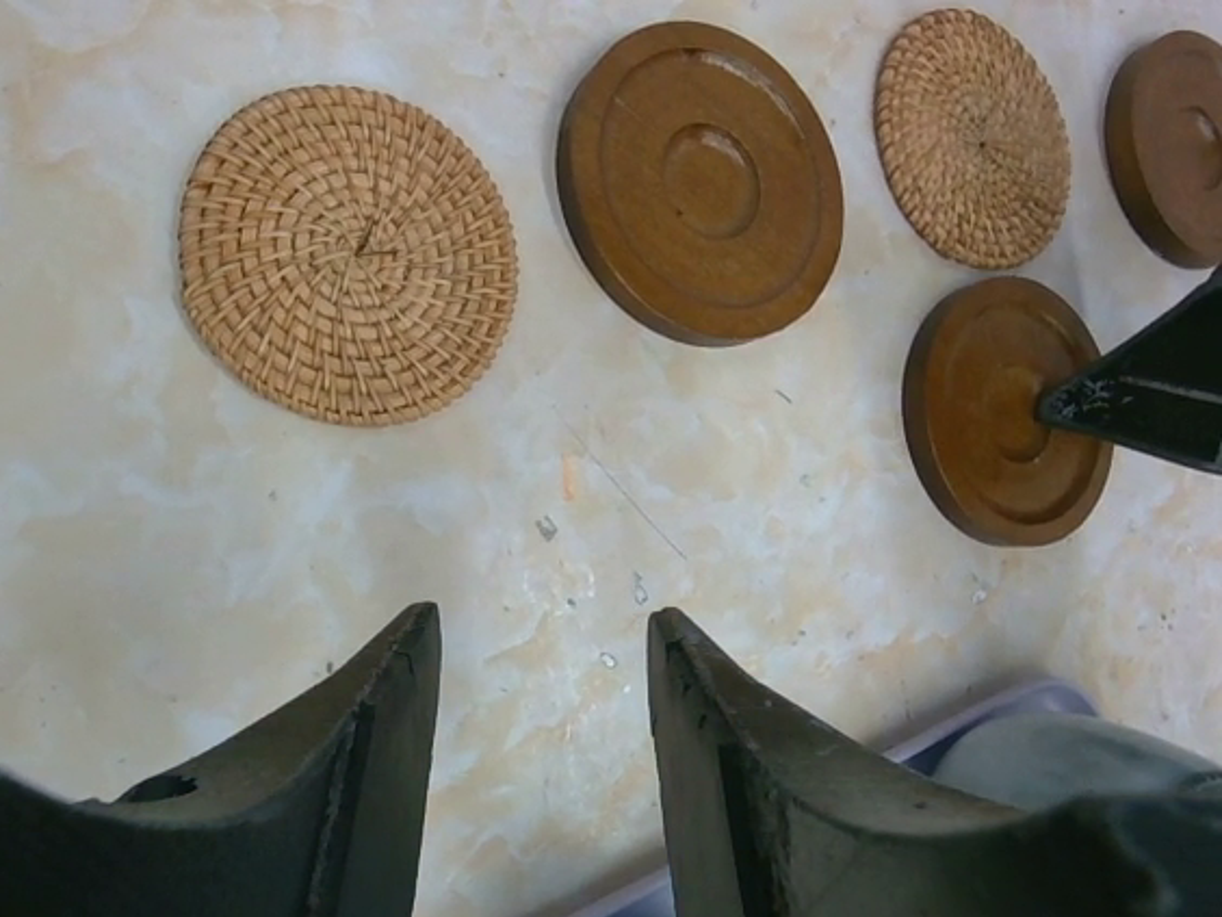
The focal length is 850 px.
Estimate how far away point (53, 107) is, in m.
0.219
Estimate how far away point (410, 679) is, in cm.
12.0
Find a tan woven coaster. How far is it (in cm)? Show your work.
Position in the image: (347, 237)
Edges: (348, 87), (348, 423)
Size in pixels = 423 - 87 = 336 px
True size ~ 9.9 cm
Distance = focal length * true size / size in pixels = 850 * 9.9 / 336 = 25.0 cm
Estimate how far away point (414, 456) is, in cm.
25.1
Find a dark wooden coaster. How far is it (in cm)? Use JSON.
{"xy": [1166, 87], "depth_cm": 38.5}
